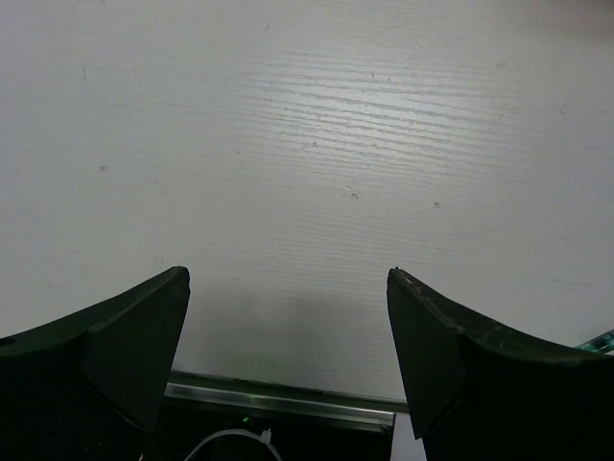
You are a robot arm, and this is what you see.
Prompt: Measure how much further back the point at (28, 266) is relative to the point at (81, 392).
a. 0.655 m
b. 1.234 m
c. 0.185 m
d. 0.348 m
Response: c.

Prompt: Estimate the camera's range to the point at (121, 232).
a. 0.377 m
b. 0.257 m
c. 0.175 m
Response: b.

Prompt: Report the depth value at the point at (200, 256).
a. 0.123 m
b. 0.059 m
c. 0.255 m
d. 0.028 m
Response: c.

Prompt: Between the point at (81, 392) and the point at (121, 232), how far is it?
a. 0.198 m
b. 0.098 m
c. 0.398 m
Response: a.

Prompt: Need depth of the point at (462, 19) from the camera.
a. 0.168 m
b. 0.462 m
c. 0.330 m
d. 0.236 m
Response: d.

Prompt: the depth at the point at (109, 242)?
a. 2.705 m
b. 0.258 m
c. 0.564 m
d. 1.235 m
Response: b.

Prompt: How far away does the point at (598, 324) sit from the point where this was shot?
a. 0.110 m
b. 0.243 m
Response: b.

